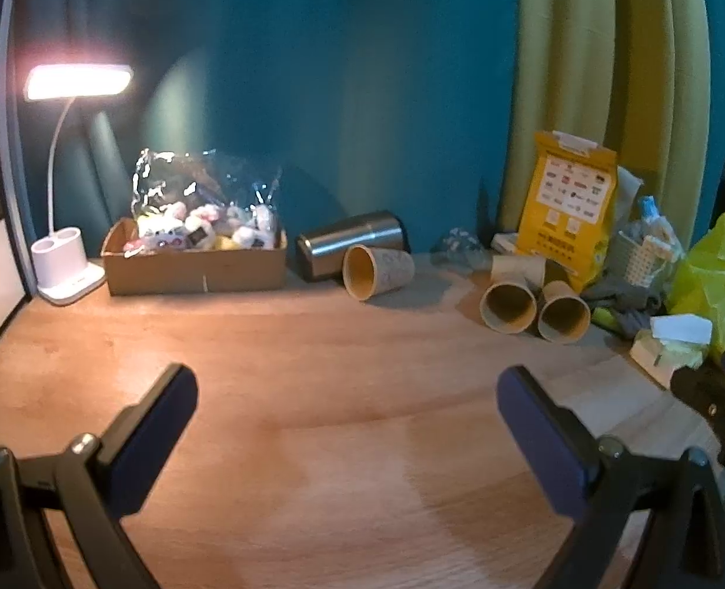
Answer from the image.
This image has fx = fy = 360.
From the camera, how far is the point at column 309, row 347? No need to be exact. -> About 16 inches from the camera.
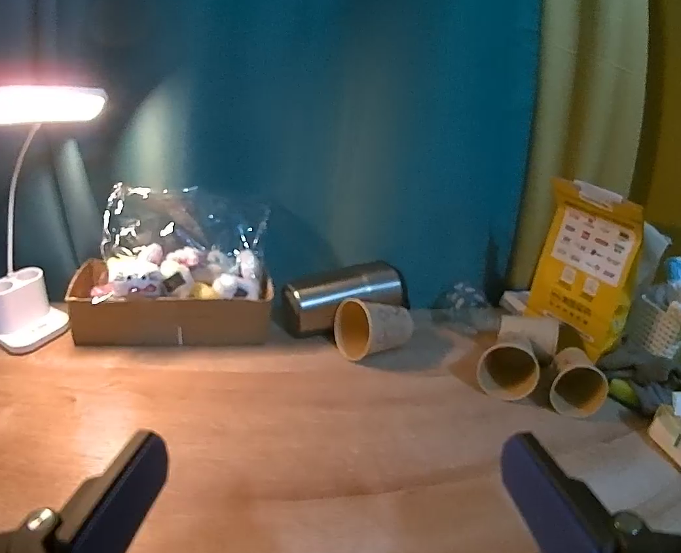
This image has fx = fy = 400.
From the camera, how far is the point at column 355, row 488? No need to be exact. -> About 12 inches from the camera.
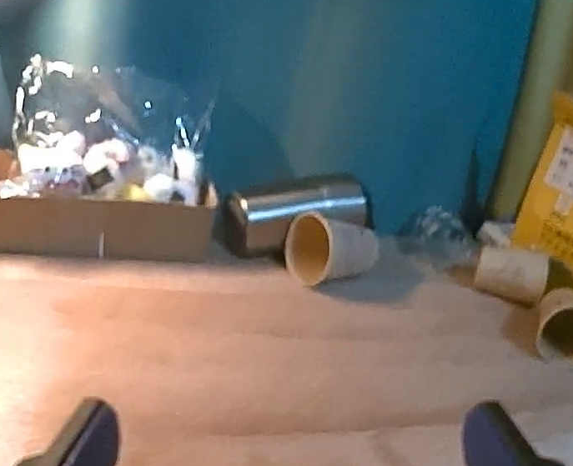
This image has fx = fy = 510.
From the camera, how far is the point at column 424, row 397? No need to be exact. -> About 16 inches from the camera.
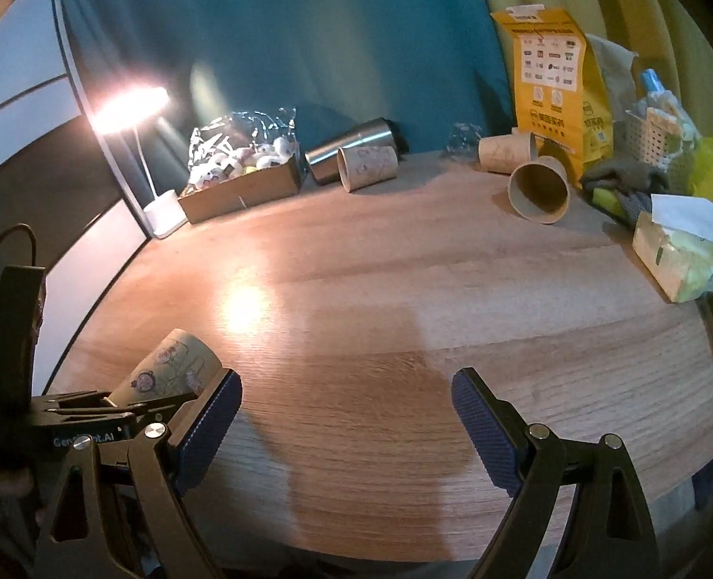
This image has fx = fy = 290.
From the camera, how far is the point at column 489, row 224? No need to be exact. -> About 12 inches from the camera.
